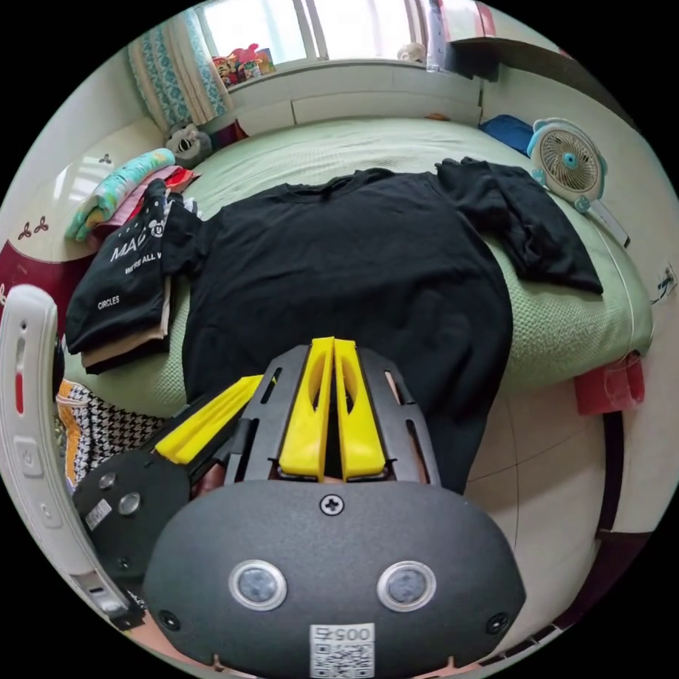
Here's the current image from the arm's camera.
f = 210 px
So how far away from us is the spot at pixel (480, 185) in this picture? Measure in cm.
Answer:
That's 28.6 cm.
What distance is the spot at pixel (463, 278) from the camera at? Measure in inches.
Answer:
The spot at pixel (463, 278) sits about 9.9 in away.
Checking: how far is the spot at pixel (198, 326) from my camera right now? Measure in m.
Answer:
0.309 m from the camera.
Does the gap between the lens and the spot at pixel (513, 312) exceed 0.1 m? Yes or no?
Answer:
Yes
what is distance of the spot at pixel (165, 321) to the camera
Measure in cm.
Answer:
It's roughly 30.3 cm from the lens.
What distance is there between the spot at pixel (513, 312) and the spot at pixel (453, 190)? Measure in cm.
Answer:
~28.6 cm
